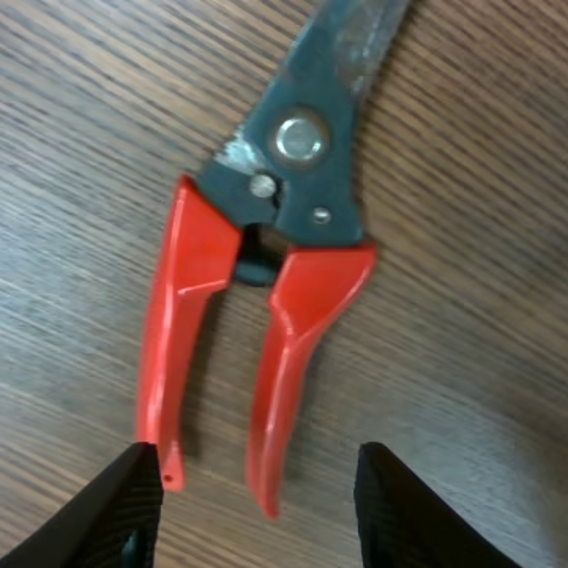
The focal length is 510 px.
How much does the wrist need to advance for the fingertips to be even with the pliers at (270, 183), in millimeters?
48 mm
